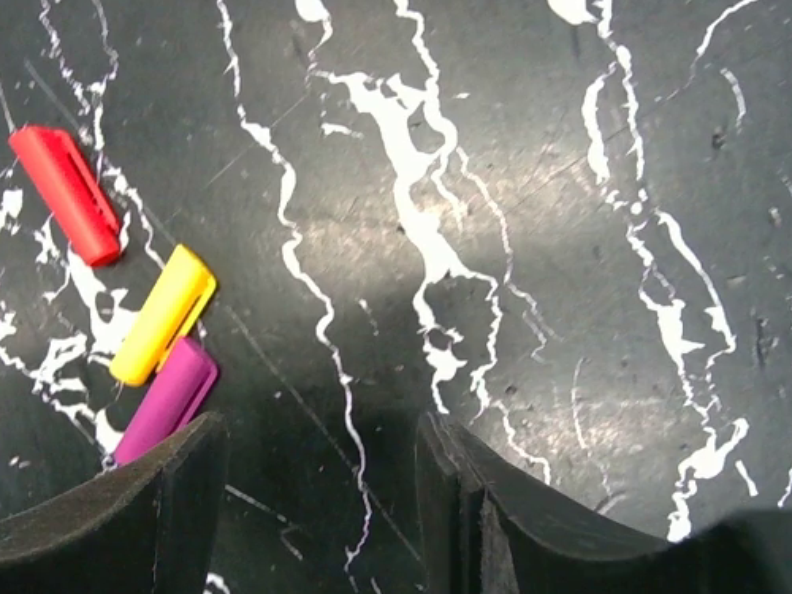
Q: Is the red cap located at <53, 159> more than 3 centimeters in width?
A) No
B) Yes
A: A
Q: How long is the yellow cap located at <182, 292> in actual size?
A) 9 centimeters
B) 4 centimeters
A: B
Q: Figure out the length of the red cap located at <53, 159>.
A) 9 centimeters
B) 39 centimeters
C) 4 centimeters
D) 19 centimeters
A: C
